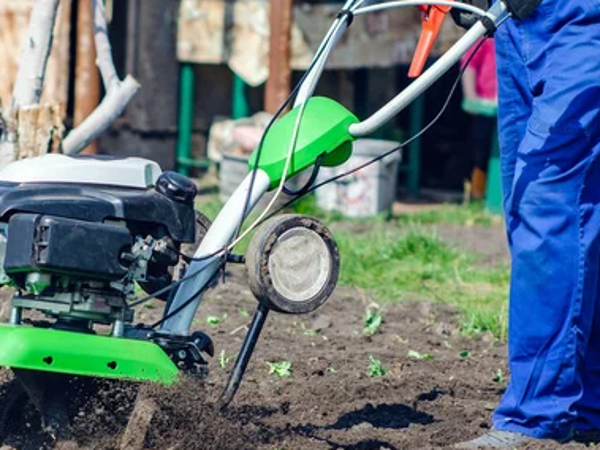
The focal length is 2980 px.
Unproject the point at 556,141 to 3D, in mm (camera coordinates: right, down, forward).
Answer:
(724, -235, 8424)

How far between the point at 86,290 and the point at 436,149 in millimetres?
14446

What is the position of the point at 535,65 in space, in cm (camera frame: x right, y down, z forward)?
(68, -46, 866)

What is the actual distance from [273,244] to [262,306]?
12.6 inches

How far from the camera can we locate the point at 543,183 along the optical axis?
334 inches

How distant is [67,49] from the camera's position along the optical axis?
60.6 ft

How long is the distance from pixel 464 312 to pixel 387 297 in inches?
28.7

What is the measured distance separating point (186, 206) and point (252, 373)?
93.6 inches

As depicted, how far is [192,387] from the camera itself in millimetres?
7805

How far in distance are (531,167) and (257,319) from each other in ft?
3.23

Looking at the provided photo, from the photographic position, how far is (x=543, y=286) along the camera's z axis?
28.0 feet

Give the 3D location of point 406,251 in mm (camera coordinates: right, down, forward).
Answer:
(526, 130, 14762)

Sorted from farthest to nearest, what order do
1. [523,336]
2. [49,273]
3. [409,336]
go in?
[409,336], [523,336], [49,273]

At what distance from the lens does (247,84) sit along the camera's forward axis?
19.7 meters

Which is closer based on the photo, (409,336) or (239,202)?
(239,202)

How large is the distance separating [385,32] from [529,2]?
1140 cm

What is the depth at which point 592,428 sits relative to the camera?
29.5 feet

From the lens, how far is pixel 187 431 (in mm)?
7818

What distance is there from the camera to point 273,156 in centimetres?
798

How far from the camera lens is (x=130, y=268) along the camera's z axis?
7418 mm

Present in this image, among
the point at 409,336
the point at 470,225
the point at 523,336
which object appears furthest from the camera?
the point at 470,225

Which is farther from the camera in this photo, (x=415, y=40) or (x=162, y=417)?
(x=415, y=40)

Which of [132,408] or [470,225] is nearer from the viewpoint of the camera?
[132,408]
